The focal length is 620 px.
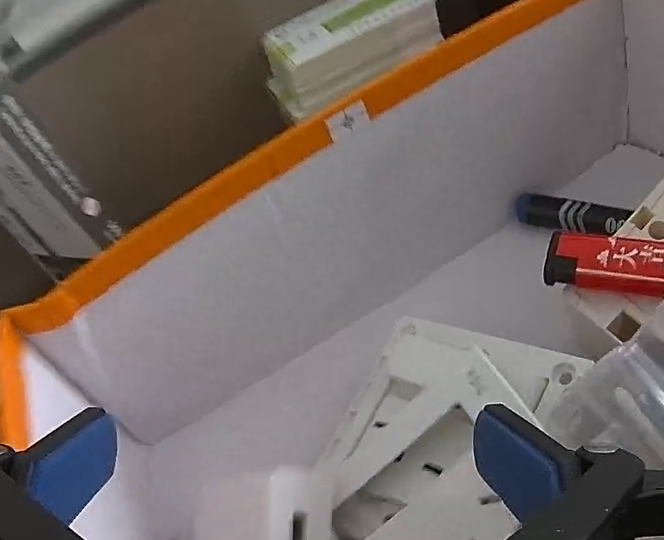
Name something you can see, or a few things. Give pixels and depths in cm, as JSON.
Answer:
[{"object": "blue-black marker", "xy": [570, 209], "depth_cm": 25.6}, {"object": "red lighter", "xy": [658, 267], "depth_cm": 17.9}, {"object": "tall grey carton", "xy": [19, 181], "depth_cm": 27.8}, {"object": "orange-rimmed white box", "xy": [211, 188], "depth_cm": 20.1}]

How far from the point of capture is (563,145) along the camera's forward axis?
0.265 metres

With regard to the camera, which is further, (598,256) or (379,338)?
(379,338)

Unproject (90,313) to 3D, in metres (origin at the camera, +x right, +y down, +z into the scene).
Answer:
(-0.084, 0.015, 0.207)

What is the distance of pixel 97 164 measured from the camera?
1.152 feet

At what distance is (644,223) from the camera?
0.201 m

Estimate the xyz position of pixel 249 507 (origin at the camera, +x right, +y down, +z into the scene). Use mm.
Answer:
(-25, 74, 182)

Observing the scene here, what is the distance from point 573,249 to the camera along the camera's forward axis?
0.652ft

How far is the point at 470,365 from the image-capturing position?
19.8cm

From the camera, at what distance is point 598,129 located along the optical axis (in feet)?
0.890

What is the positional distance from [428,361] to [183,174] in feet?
0.751

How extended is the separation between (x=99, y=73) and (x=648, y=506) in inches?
13.07

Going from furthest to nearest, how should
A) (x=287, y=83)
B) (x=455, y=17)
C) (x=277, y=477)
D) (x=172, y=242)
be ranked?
1. (x=455, y=17)
2. (x=287, y=83)
3. (x=172, y=242)
4. (x=277, y=477)

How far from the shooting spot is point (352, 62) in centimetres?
31.9

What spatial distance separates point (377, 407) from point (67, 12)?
263 millimetres

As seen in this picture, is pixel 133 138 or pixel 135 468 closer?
pixel 135 468

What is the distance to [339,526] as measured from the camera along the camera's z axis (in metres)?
0.184

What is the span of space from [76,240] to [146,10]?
132mm
